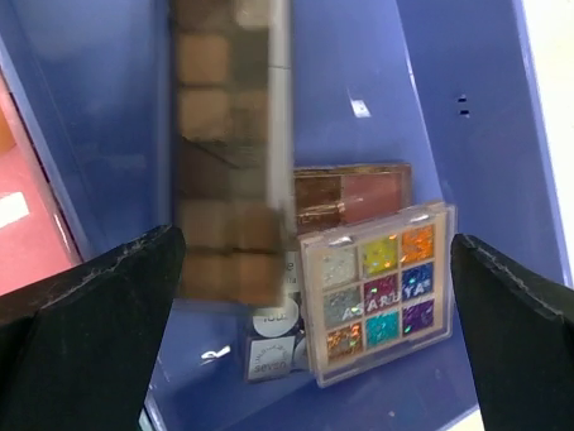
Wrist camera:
In camera coordinates, the point at x=190, y=66 has a depth of 181 mm.
In camera coordinates, the point at x=132, y=420 has a depth of 123 mm.
In camera coordinates, the point at x=247, y=268 has a depth of 186 mm.
In camera coordinates, the point at x=515, y=134 has a depth of 192 mm.
In camera coordinates, the point at x=532, y=39 has a depth of 264 mm.
In camera coordinates, the point at x=140, y=349 has a depth of 128 mm.
